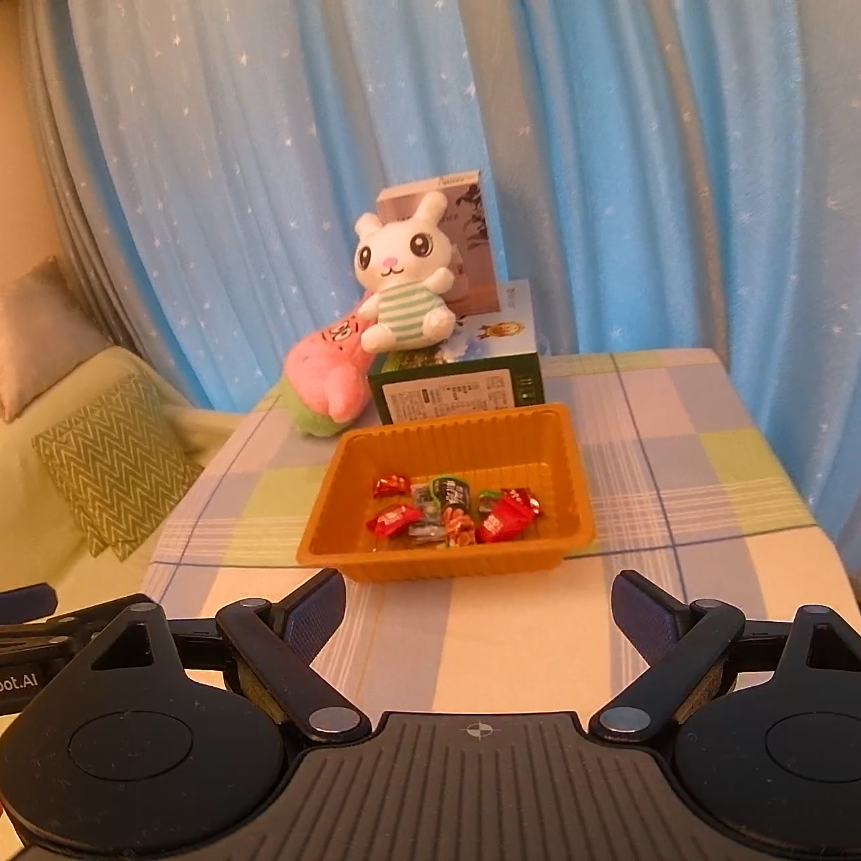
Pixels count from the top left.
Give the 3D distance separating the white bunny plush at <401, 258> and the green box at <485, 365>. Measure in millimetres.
approximately 160 mm
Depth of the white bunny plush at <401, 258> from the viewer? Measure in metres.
approximately 0.535 m
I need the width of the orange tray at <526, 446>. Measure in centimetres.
approximately 27.6 cm
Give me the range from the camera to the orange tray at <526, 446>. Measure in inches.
approximately 23.0 in
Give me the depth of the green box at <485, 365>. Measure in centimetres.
approximately 56.0 cm
